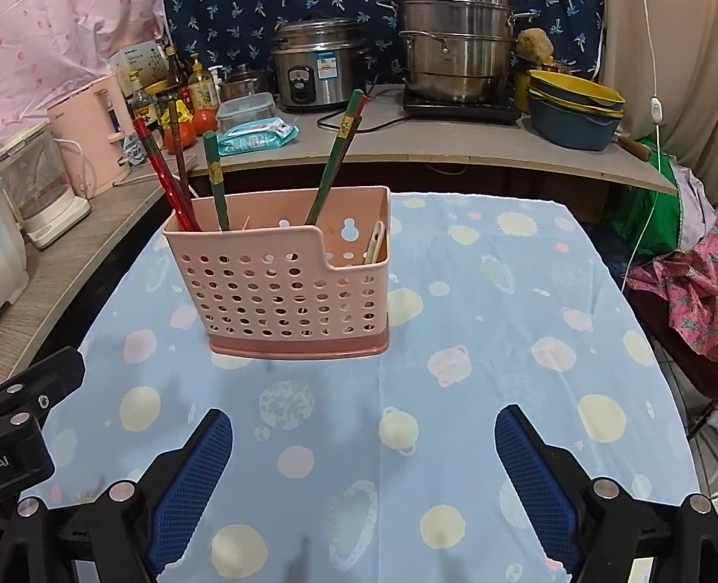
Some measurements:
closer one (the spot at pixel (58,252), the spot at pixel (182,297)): The spot at pixel (182,297)
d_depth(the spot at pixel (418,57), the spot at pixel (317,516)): 49.8 centimeters
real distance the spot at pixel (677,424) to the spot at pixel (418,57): 85.7 centimeters
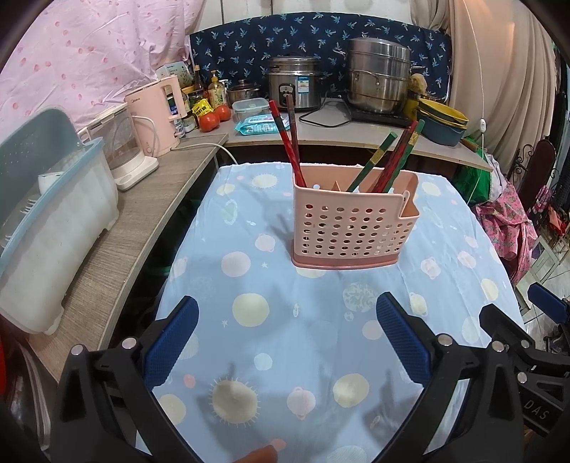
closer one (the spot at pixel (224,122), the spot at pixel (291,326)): The spot at pixel (291,326)
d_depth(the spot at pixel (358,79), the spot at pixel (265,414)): 48.1 centimeters
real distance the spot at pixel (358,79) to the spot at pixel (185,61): 96.1 centimeters
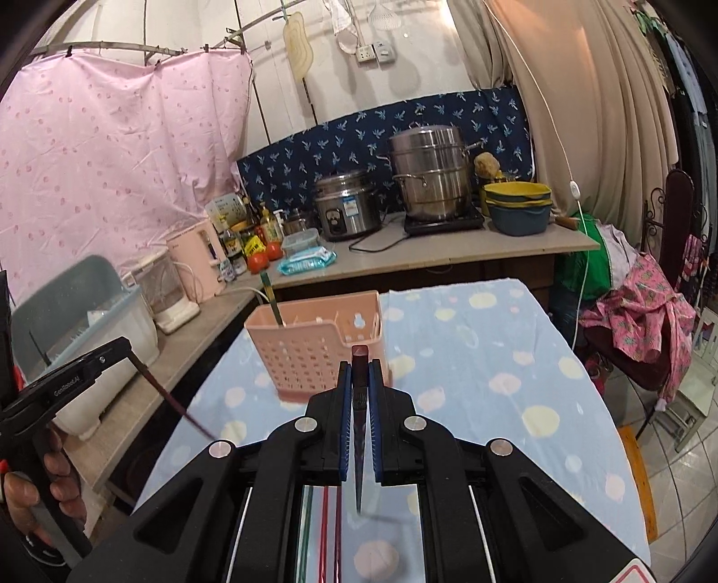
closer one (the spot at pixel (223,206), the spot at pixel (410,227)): The spot at pixel (410,227)
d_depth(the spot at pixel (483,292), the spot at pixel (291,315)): 17.2 centimeters
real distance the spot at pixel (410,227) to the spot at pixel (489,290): 42.8 centimeters
